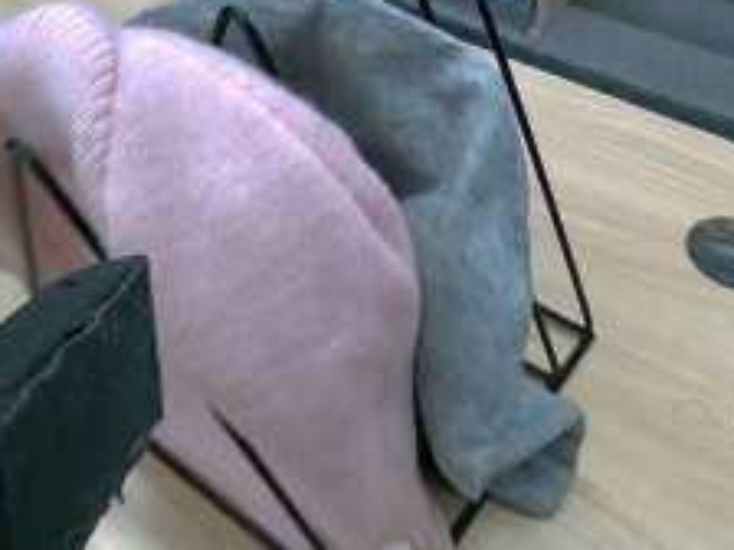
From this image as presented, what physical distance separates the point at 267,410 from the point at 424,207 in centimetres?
7.3

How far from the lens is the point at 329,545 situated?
0.730ft

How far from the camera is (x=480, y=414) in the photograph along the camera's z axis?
203 mm

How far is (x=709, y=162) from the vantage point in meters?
0.394

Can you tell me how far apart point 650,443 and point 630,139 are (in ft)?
0.632

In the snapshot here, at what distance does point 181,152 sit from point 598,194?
286 mm

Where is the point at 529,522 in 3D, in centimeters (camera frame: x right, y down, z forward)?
(6.2, 9.4, 27.4)

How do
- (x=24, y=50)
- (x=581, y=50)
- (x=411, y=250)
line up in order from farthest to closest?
(x=581, y=50) > (x=411, y=250) > (x=24, y=50)

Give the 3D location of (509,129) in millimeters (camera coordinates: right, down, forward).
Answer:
(40, -41, 195)

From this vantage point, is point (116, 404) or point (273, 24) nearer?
point (116, 404)

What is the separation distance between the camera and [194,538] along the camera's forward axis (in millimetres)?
275

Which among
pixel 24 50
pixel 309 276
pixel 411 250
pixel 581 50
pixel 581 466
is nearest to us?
pixel 24 50

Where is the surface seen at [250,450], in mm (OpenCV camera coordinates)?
(-30, 45, 188)

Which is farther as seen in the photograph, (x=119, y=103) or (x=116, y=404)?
(x=119, y=103)

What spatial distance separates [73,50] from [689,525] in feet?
0.866

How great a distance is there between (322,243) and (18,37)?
0.073 metres

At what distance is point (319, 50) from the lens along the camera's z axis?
0.198 meters

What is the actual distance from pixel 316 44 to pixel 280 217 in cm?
6.7

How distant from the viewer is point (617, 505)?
0.276m

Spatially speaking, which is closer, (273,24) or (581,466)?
(273,24)

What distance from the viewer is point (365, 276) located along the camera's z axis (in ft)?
0.548

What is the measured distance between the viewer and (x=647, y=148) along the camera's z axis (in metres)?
0.402

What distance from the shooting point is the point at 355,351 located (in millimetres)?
173
